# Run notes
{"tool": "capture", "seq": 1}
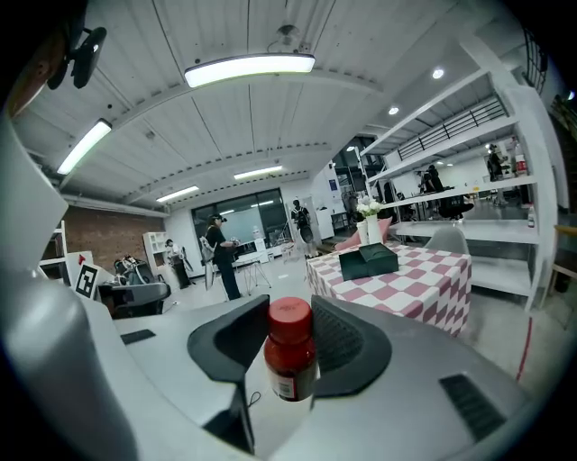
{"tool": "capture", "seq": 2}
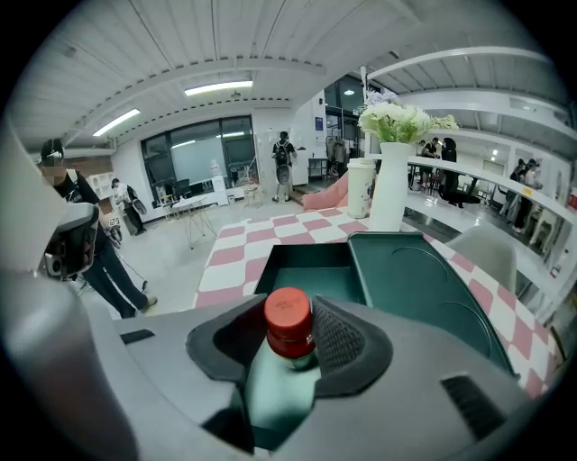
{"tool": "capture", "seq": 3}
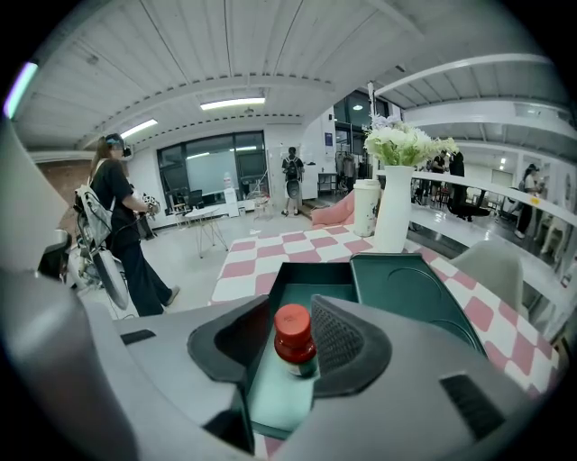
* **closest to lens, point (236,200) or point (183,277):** Point (183,277).
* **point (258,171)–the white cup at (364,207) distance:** 14.2 feet.
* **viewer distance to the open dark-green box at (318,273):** 0.8 feet.
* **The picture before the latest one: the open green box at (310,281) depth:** 0.7 feet.
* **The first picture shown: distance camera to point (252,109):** 5.4 feet.
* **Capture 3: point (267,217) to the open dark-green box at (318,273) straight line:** 11.5 feet.
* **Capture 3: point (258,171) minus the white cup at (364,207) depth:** 12.2 feet.
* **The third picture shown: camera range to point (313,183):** 13.0 feet.
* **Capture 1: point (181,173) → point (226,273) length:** 8.5 feet.
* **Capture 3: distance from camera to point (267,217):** 12.0 feet.
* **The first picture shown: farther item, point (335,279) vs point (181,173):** Point (181,173).
